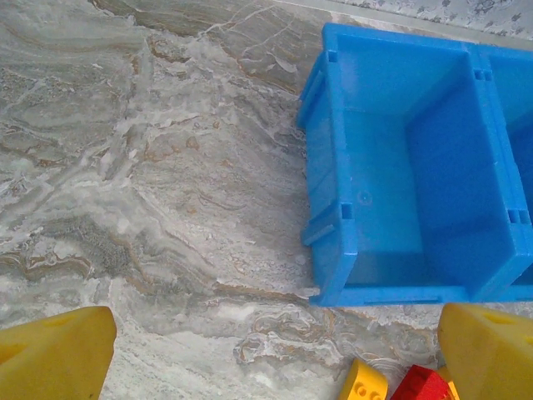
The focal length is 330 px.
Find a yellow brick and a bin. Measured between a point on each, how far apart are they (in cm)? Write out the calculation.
Yellow brick: pixel (364, 386), depth: about 28.9 cm
Bin: pixel (400, 167), depth: about 38.1 cm
Difference across the image: about 21.6 cm
Depth difference = 38.1 - 28.9 = 9.2 cm
Total distance = sqrt(difference across the image^2 + depth difference^2) = sqrt(21.6^2 + 9.2^2) = 23.5 cm
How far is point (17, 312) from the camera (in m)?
0.28
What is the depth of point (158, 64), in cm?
37.0
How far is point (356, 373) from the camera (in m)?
0.29
